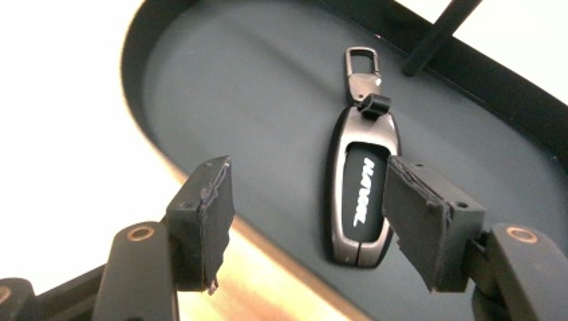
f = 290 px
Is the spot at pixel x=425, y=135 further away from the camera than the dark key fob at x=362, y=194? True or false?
True.
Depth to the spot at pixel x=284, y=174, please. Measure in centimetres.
17.1cm.
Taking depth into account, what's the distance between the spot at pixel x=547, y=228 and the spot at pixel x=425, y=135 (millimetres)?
86mm.
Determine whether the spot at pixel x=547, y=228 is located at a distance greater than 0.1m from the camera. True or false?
True.
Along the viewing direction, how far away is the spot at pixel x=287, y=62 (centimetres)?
19.2cm.
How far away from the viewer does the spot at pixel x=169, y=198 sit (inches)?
6.5in.
